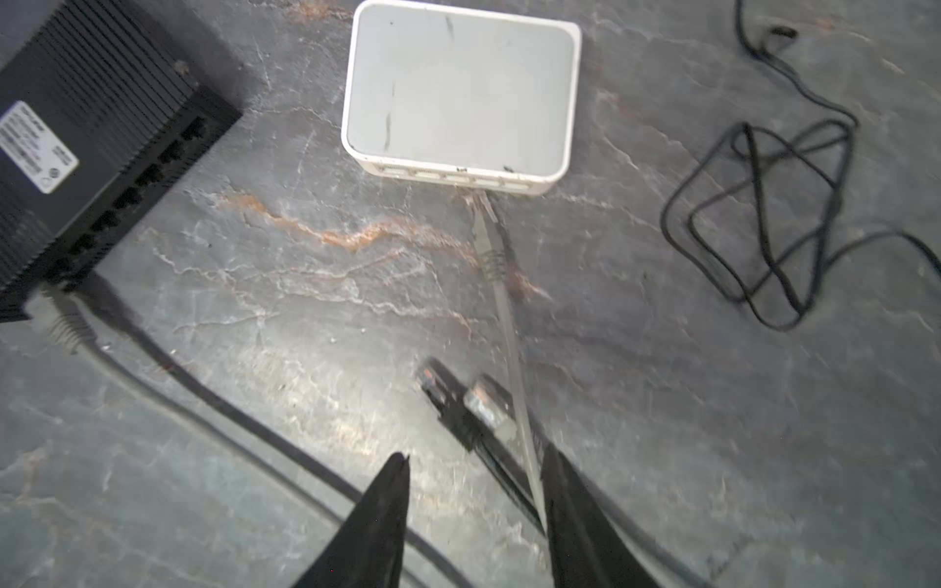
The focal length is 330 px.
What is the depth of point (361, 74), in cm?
14.9
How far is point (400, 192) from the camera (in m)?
0.17
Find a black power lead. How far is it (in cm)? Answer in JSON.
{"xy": [828, 133], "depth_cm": 17.5}
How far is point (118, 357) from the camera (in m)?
0.17
